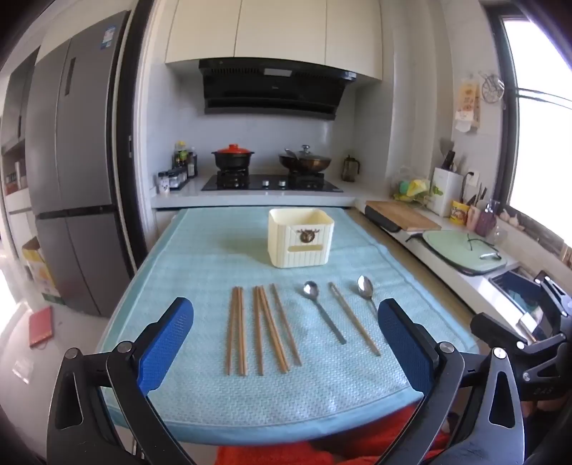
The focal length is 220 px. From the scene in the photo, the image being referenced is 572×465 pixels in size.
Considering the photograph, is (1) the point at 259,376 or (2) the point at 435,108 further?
(2) the point at 435,108

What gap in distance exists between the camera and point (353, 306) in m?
0.466

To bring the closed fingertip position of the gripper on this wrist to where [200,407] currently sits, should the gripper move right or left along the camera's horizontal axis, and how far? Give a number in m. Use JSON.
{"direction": "left", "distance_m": 0.121}

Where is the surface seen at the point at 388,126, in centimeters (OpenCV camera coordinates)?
(60.5, -63.8, 106.0)

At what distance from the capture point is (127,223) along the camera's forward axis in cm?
87.4

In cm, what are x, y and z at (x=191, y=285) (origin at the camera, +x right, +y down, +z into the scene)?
(-22.5, 11.9, 49.4)

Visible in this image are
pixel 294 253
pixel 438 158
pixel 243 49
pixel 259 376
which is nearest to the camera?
pixel 259 376

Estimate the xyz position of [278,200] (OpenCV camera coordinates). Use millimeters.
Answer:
(-28, -170, 1036)

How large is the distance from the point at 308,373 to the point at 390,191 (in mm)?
1175

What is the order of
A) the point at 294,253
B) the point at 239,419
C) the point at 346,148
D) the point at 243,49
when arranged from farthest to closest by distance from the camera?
the point at 346,148 > the point at 243,49 > the point at 294,253 > the point at 239,419

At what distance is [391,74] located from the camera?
912 mm

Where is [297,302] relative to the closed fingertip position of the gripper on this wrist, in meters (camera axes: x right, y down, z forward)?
(0.029, 0.110, 0.343)

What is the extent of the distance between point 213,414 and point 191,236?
0.602 meters

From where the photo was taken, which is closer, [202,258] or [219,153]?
[202,258]

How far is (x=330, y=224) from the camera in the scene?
0.566 metres

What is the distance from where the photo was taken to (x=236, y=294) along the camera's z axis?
0.484 meters

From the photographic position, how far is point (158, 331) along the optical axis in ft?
0.248

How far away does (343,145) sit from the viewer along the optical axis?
152.9cm

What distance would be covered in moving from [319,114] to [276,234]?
115.8cm

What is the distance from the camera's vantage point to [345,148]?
5.066 feet

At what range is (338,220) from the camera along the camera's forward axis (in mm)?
952

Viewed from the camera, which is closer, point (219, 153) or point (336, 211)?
point (336, 211)

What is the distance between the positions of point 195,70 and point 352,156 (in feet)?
4.132

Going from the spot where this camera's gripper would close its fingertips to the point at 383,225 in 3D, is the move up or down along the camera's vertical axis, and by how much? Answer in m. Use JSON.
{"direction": "up", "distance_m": 0.083}

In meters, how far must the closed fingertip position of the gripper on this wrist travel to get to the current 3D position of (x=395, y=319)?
0.067

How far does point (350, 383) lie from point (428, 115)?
4.371 ft

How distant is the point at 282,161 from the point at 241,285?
0.925 metres
